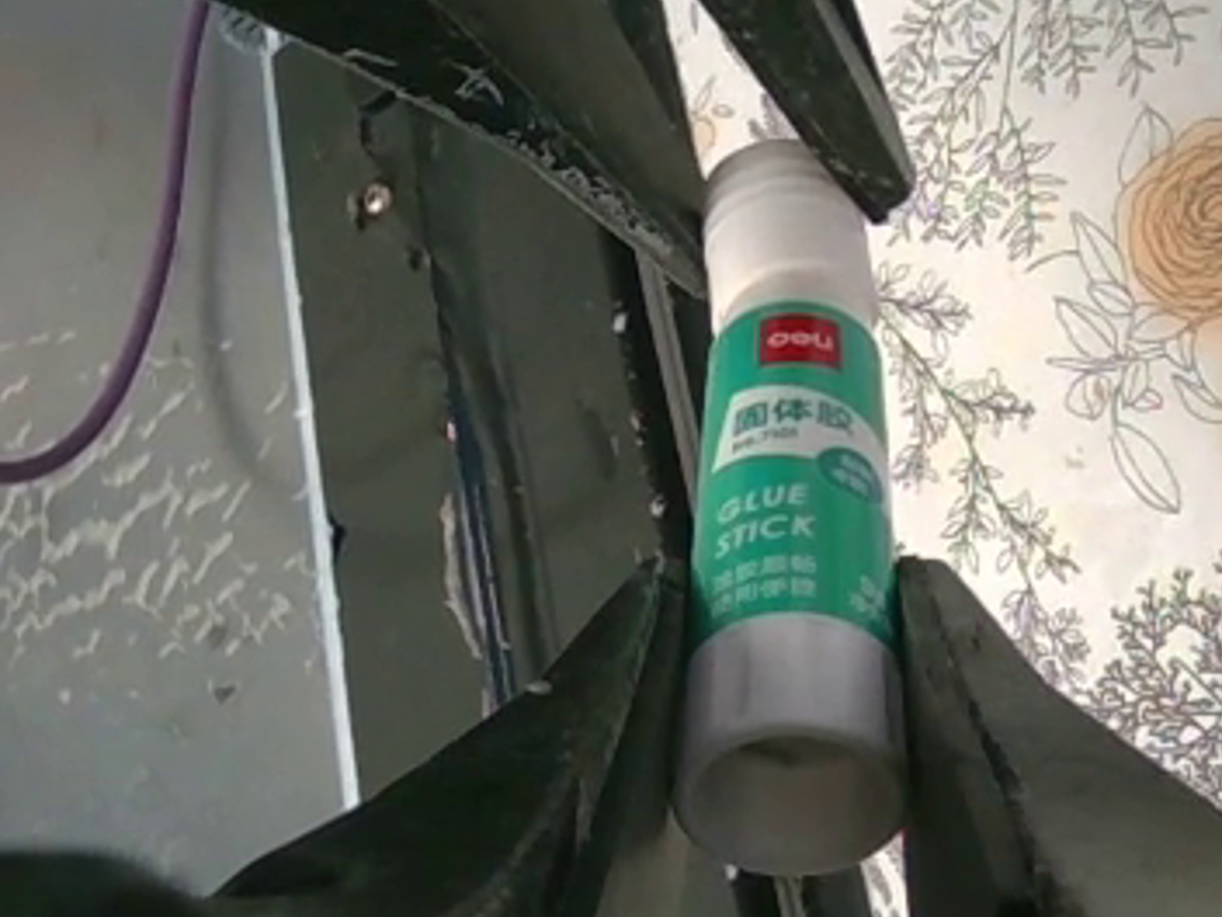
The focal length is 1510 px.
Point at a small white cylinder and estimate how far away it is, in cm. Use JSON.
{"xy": [793, 790], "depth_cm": 12.0}
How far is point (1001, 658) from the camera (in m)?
0.115
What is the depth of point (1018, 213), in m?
0.308
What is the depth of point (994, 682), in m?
0.108
